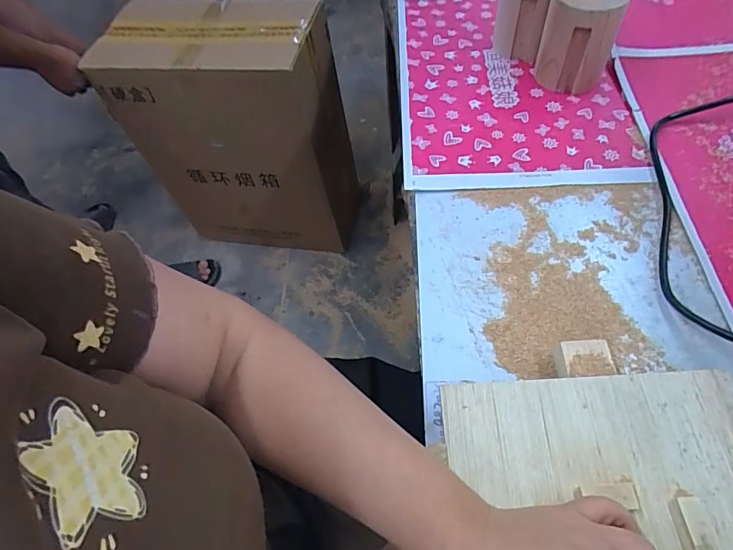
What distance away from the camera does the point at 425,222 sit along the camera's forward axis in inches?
18.16

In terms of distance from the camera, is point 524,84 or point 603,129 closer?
point 603,129

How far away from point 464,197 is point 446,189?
0.021 meters

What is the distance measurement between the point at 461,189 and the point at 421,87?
182 mm

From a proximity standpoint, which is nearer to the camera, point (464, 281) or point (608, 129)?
point (464, 281)

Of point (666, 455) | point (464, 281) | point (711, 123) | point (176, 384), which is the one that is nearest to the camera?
point (176, 384)

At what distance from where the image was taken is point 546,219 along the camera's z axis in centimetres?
45.1

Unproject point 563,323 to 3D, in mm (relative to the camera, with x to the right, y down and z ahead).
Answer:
(171, 42, 384)

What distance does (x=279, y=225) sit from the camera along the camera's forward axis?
4.105ft

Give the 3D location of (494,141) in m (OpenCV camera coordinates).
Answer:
(0.147, -0.153, 0.514)

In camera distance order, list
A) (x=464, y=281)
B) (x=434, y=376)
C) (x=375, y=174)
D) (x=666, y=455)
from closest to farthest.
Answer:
(x=666, y=455) < (x=434, y=376) < (x=464, y=281) < (x=375, y=174)

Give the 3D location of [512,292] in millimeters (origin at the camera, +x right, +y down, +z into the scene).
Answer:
(134, 16, 407)

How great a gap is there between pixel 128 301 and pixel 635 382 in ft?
1.092

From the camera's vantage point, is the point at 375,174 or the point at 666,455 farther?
the point at 375,174

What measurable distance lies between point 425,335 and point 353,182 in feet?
3.380

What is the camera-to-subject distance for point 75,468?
150mm

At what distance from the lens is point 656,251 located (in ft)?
1.376

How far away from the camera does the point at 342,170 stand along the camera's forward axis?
51.77 inches

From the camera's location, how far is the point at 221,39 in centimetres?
93.9

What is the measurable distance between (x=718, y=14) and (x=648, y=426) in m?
0.641

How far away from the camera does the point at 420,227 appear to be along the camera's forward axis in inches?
18.15

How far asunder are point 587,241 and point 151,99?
2.959 ft

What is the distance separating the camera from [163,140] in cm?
104.4
